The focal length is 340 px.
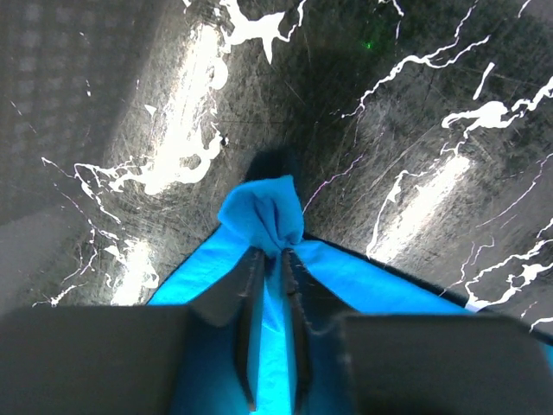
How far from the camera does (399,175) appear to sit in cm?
12.8

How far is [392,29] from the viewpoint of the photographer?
10.2 centimetres

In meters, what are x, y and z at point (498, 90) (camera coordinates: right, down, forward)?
(0.072, -0.039, 0.109)

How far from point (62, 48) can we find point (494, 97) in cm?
14.5

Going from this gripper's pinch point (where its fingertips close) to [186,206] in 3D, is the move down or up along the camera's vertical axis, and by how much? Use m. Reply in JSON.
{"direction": "up", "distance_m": 0.021}

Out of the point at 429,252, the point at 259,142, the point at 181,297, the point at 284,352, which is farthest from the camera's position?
the point at 284,352

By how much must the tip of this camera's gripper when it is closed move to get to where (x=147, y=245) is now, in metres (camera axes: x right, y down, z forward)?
(-0.059, -0.003, 0.007)

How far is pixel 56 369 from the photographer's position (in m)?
0.030

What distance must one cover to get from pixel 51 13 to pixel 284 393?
8.69 inches

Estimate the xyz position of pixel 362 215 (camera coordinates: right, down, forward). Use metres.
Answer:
(0.035, 0.002, 0.139)

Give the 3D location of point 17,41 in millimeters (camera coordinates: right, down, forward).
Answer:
(-87, -56, 111)

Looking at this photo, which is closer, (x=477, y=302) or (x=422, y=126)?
(x=422, y=126)

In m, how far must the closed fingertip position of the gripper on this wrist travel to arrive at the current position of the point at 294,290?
0.056

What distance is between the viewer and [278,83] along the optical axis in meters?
0.113

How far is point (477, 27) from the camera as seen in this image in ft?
0.328

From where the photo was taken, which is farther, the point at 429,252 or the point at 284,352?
the point at 284,352

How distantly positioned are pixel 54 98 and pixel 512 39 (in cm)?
15.4

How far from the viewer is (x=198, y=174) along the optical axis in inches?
5.27

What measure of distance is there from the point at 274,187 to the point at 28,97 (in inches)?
3.75

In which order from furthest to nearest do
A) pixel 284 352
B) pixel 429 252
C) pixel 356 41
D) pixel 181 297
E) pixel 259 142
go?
pixel 284 352 > pixel 181 297 > pixel 429 252 > pixel 259 142 > pixel 356 41

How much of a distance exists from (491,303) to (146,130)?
0.569 feet

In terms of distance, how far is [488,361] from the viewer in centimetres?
3.0

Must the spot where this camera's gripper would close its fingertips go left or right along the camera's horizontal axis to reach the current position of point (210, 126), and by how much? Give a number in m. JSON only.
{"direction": "left", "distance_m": 0.023}

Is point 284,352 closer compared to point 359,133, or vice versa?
point 359,133

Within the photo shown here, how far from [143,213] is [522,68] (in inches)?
5.87

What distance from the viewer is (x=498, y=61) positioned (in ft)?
0.343

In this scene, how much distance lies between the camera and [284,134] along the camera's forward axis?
123 millimetres
